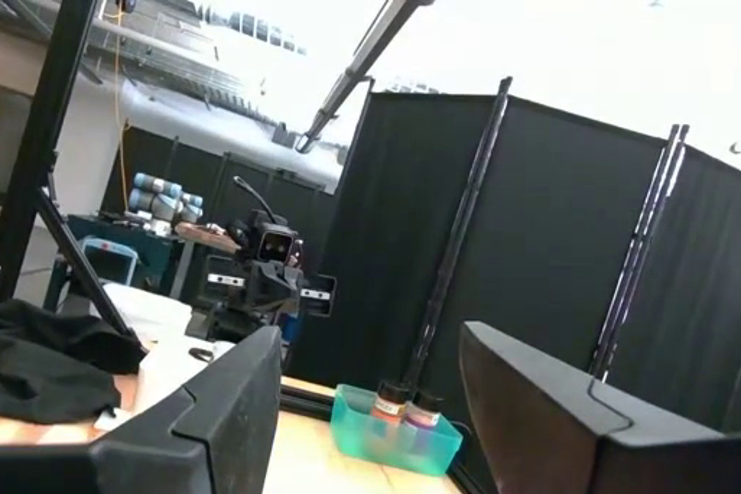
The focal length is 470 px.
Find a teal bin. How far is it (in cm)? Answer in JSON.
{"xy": [406, 447], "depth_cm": 67.9}
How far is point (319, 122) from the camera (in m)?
4.286
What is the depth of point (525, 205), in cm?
147.8
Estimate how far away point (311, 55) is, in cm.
413.6
